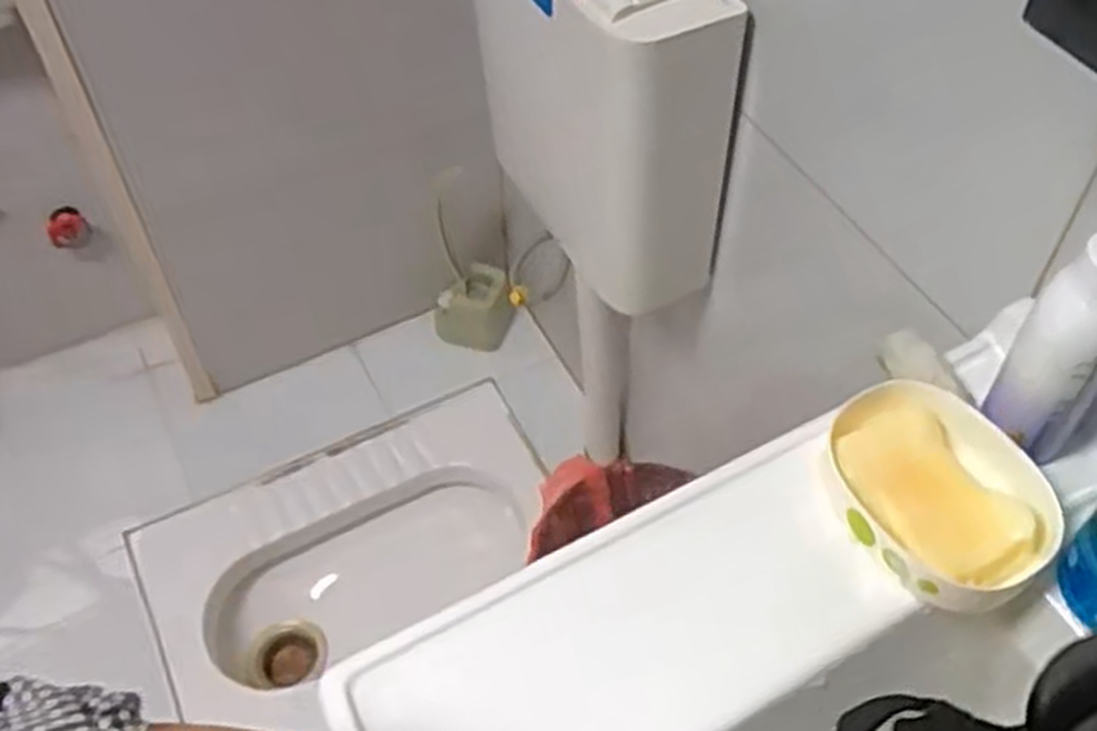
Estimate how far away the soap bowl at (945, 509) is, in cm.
59.6
